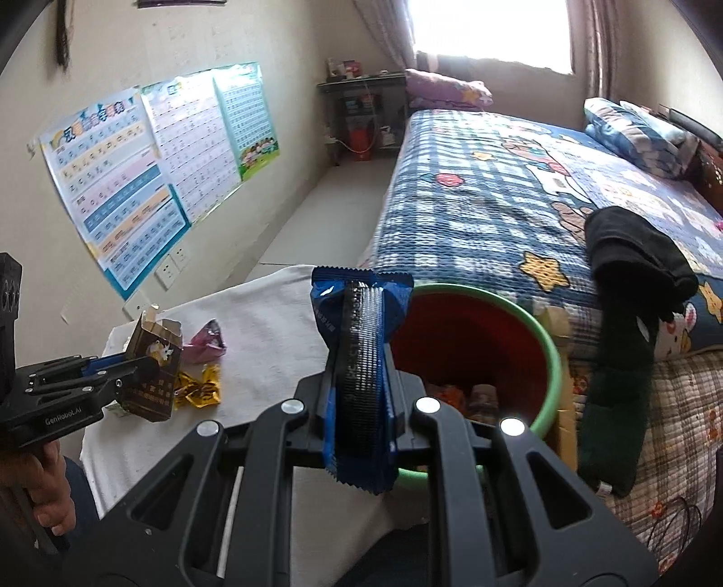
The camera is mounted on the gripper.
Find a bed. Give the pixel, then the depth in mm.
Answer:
[520, 190], 607 millimetres
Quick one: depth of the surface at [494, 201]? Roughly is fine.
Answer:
approx. 553 millimetres
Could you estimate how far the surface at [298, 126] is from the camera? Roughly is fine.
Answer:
approx. 1589 millimetres
